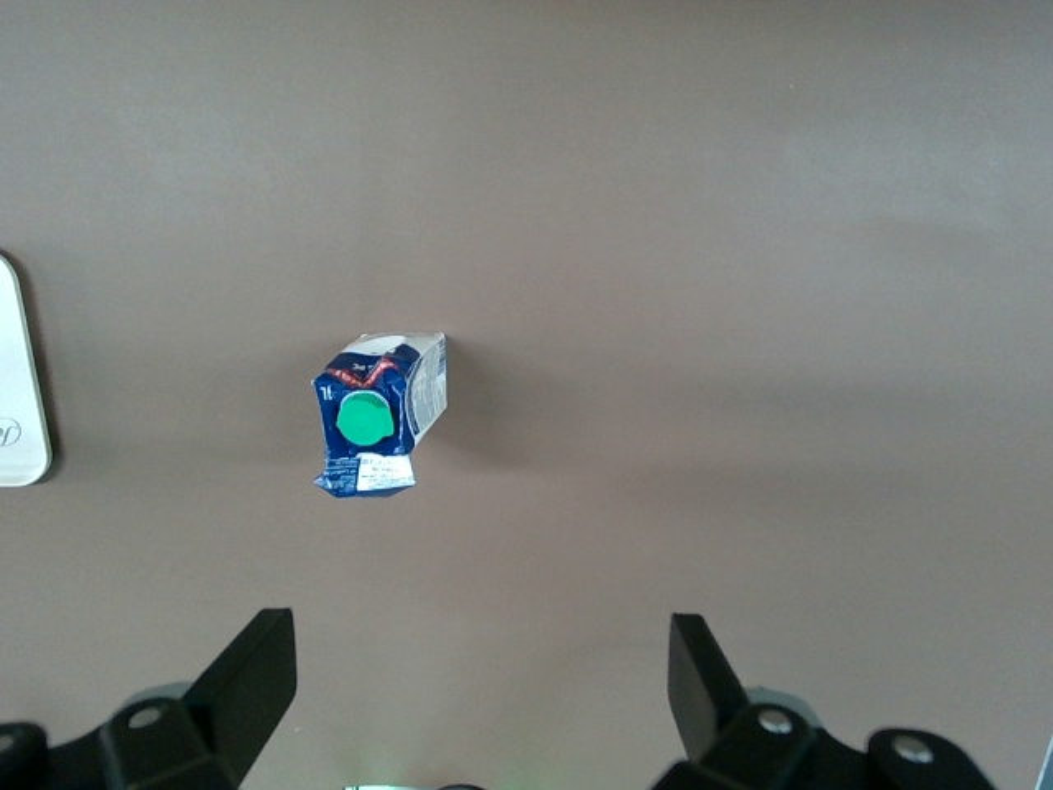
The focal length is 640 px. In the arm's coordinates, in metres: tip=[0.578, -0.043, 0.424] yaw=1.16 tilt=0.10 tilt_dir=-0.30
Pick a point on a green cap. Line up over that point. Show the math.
Green cap: pixel (364, 418)
Going straight down, the gripper lands at: (508, 364)
Gap right in the picture ~ -0.087 m
Gap up in the picture ~ -0.002 m
Picture right, in the arm's axes = (cos(yaw), sin(yaw)) = (cos(1.16), sin(1.16)) = (0.399, 0.917)
Picture up, in the arm's axes = (-sin(yaw), cos(yaw)) = (-0.917, 0.399)
Move = gap right * picture right + gap up * picture up = -0.087 * (0.399, 0.917) + (-0.002) * (-0.917, 0.399) = (-0.033, -0.081) m
New position = tip + move = (0.578, -0.043) + (-0.033, -0.081) = (0.545, -0.124) m
Length of the move = sqrt((-0.033)**2 + (-0.081)**2) = 0.087 m
Lined up already (within 0.02 m)? 0.087 >= 0.02, so no
